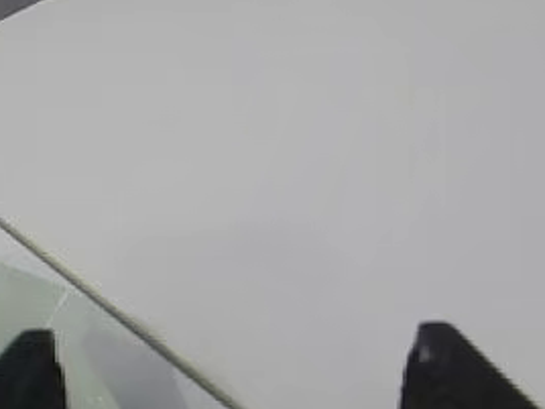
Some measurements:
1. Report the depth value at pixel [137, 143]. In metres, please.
0.572 meters.
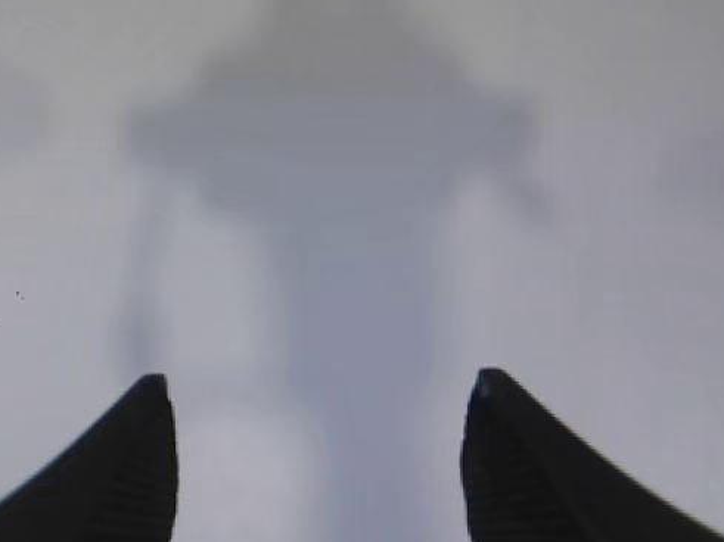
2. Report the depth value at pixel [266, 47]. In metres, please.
0.297 meters.
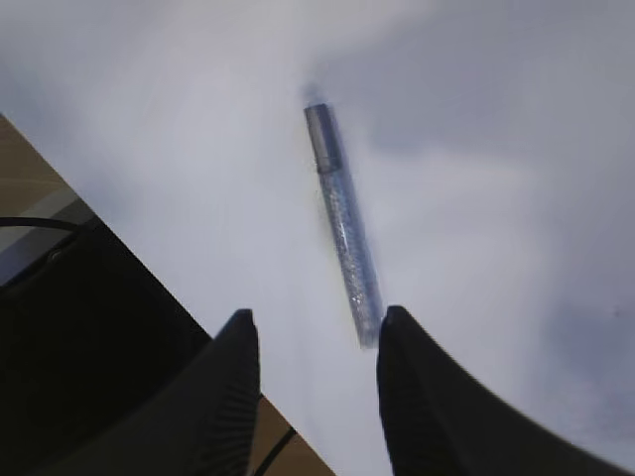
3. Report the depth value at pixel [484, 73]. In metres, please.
0.232 meters.
